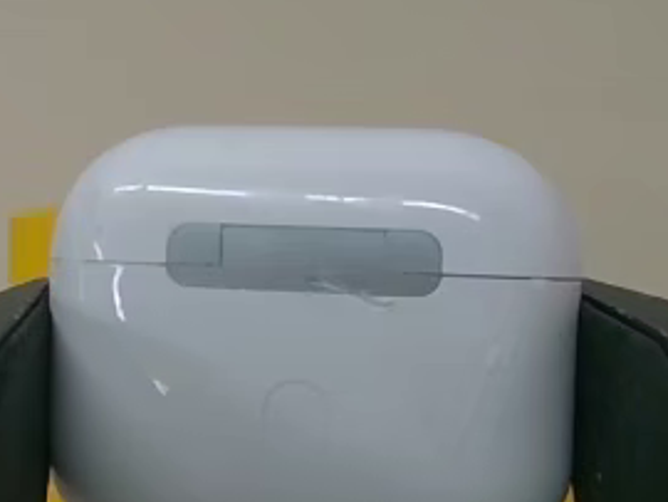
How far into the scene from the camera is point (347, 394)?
0.086m

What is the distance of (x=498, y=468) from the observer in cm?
8.6

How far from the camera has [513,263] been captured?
8.8cm

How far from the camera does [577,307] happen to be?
0.301 feet

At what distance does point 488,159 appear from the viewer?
3.63 inches

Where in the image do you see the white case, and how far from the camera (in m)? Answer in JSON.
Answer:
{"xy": [312, 342], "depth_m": 0.086}

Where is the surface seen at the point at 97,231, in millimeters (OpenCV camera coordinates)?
(-22, -2, 88)

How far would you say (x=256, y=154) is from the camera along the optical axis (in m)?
0.093

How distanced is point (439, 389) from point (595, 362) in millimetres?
15

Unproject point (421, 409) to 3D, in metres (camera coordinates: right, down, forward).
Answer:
(0.007, 0.014, 0.086)

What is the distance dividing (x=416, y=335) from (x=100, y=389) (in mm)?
29

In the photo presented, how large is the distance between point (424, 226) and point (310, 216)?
0.033 ft

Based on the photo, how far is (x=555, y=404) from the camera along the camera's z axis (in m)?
0.090

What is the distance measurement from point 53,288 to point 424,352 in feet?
0.115

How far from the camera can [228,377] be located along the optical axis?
0.086 metres
